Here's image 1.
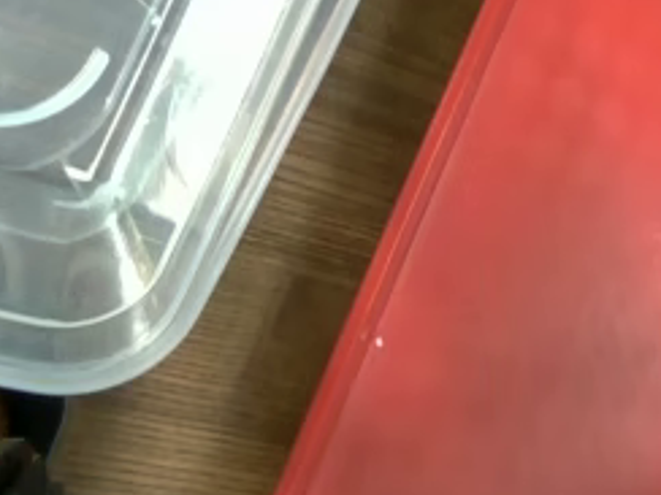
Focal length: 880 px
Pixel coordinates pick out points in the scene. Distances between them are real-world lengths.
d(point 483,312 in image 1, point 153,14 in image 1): 13.4 cm
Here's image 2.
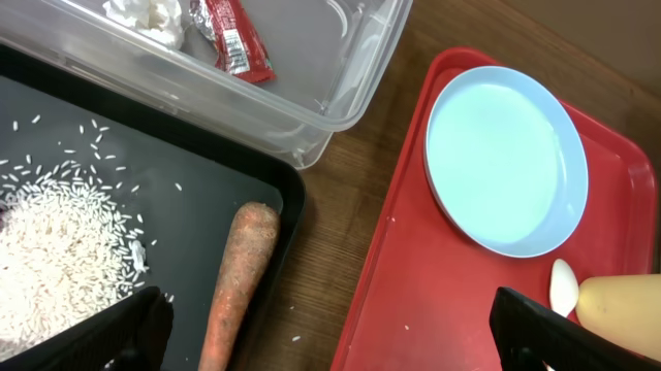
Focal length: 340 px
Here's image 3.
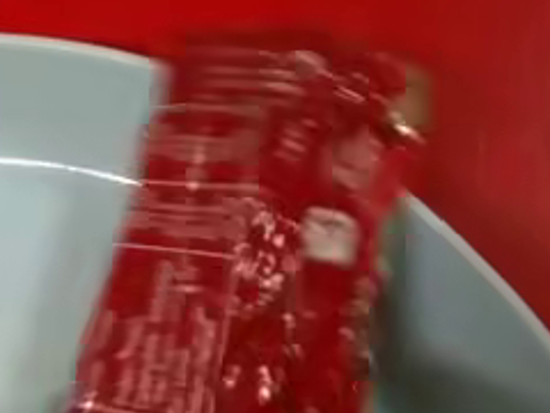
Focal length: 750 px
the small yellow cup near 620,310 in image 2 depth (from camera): 28.6 cm
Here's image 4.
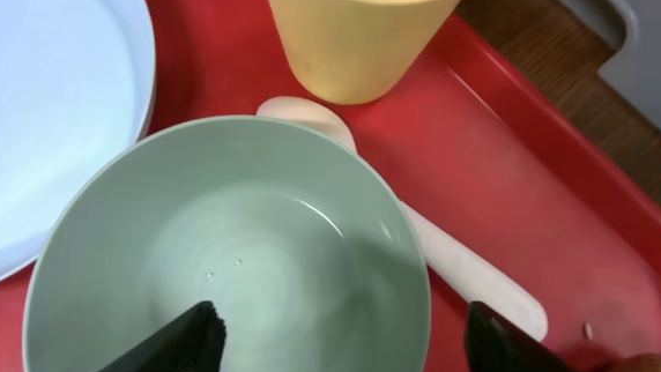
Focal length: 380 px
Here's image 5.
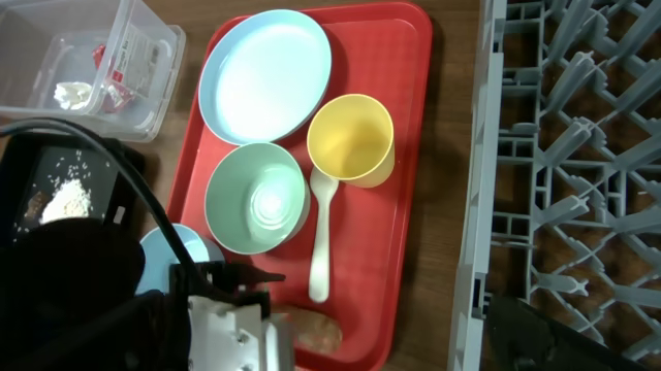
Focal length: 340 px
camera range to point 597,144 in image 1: 27.7 cm
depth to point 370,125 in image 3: 9.3 cm
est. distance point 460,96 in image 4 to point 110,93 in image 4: 16.7 cm
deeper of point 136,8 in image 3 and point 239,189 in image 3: point 136,8 in image 3
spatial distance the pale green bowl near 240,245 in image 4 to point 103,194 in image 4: 5.4 cm
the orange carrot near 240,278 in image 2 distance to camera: 22.5 cm
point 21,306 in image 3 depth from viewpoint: 10.7 cm
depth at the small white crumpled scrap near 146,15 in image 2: 24.6 cm
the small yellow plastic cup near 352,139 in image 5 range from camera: 34.4 cm
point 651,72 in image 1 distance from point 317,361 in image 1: 14.2 cm
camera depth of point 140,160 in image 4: 13.1 cm
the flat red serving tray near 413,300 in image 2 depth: 28.4 cm
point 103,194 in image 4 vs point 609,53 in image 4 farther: point 609,53 in image 4
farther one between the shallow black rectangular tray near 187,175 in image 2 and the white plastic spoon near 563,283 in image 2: the white plastic spoon
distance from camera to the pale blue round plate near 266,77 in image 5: 43.4 cm
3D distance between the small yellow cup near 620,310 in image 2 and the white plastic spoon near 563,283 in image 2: 4.5 cm
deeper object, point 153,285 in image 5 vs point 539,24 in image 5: point 153,285 in image 5
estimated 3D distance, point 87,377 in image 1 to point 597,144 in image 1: 19.0 cm
